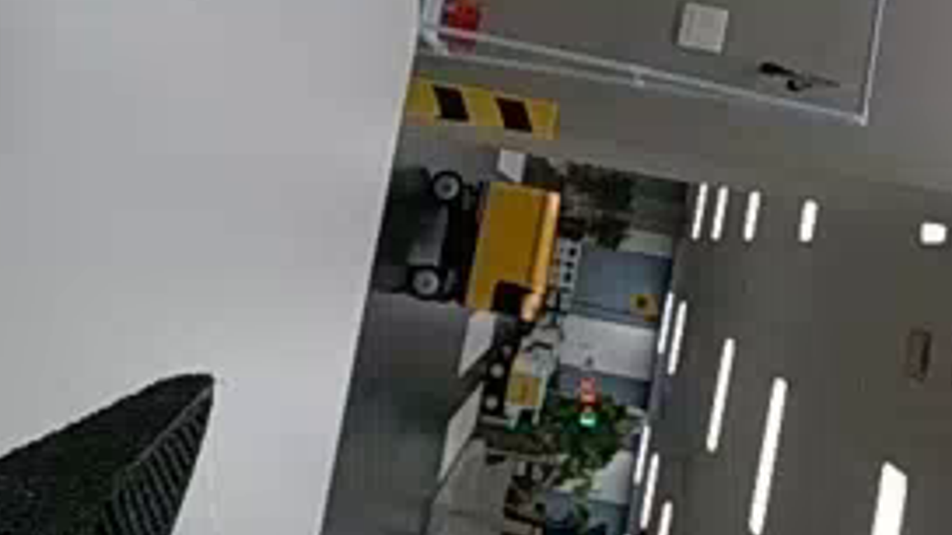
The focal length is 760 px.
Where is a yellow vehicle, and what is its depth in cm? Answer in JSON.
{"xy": [488, 270], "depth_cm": 417.5}
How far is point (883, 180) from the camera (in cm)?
204.6
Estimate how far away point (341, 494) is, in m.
3.66
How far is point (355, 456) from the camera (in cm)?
377.8
